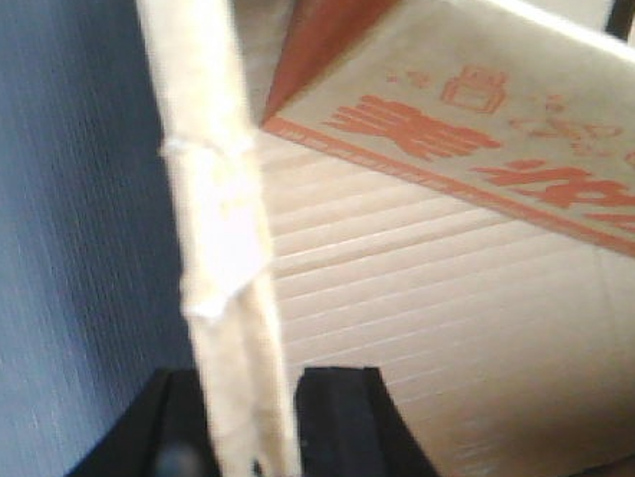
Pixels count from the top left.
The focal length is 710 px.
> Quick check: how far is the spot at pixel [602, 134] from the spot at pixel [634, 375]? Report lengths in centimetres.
Approximately 18.5 centimetres.
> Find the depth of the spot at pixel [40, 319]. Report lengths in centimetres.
26.8 centimetres from the camera.
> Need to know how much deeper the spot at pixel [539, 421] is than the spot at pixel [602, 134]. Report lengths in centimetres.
Depth difference is 14.3 centimetres.
